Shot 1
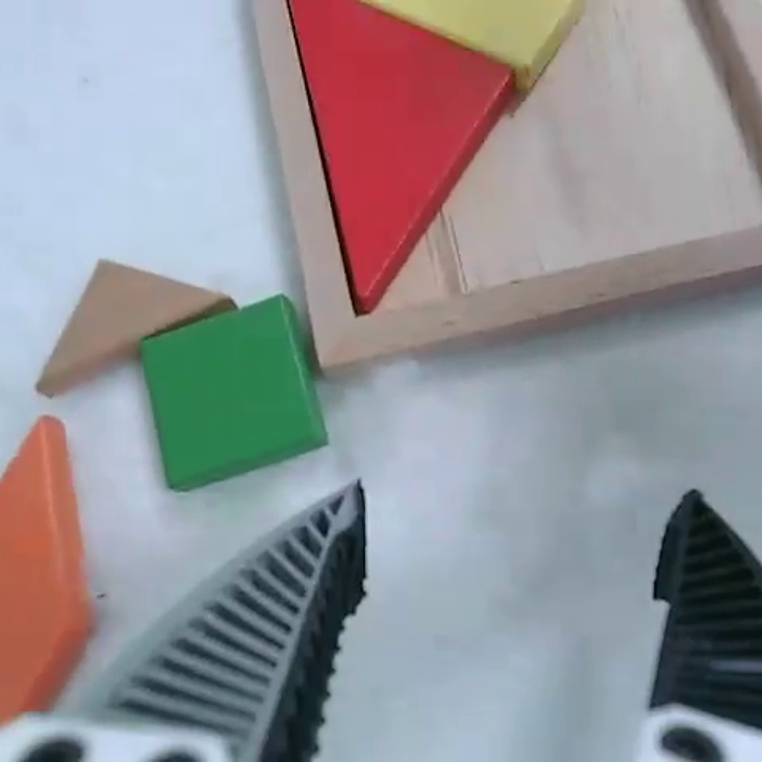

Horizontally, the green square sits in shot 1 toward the left.
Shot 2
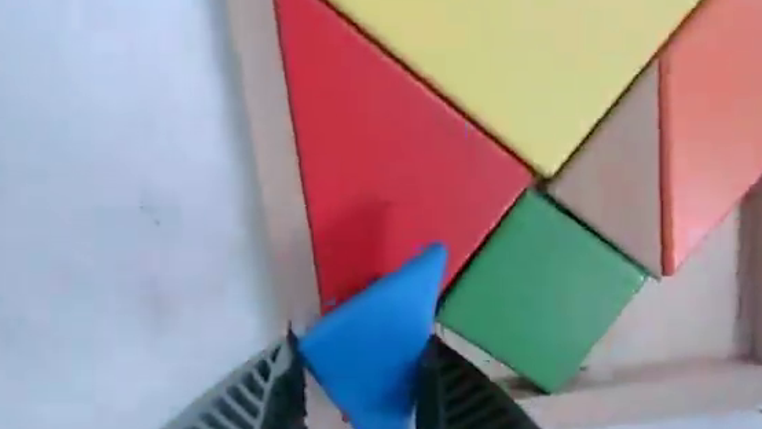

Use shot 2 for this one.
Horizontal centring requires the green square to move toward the left.
